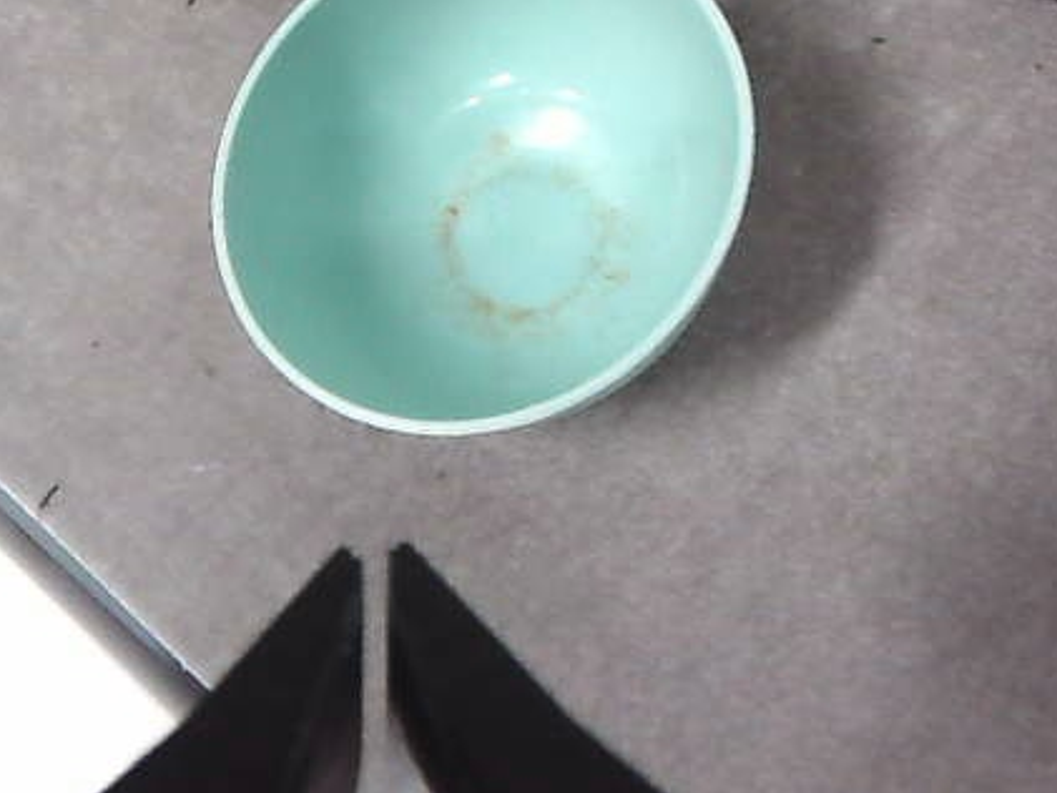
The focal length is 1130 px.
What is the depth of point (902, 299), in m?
0.253
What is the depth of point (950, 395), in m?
0.245
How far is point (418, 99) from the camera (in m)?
0.288
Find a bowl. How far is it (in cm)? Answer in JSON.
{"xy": [483, 164], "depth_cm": 29.3}
